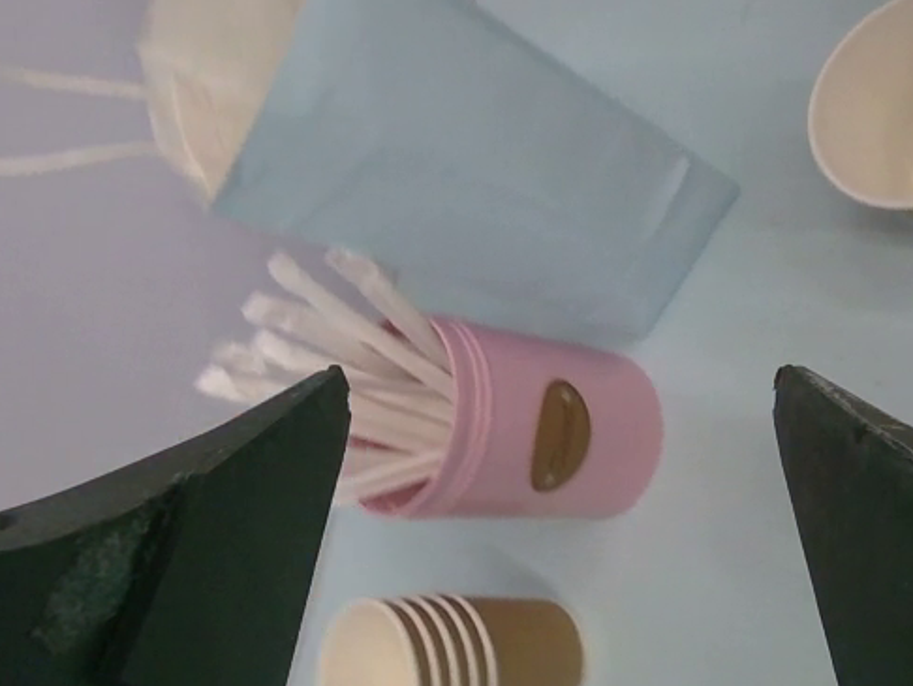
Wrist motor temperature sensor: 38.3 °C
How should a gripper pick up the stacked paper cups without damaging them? Grip them gently around the sides, since paper cups crush easily.
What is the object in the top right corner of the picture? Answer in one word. Cup
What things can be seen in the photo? A pink container of white sticks, a light-blue bag with pale handles, a stack of brown cups, another cup and two dark gripper fingers.
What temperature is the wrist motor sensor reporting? 38.3 °C
Is my end effector aligned on the light-blue paper bag at (468, 166) inside 1 inch? No
how far ahead along the gripper direction is the light-blue paper bag at (468, 166)
[inches] Leave out the unit. 6.5
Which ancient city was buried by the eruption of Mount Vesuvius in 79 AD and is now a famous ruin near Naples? Pompeii
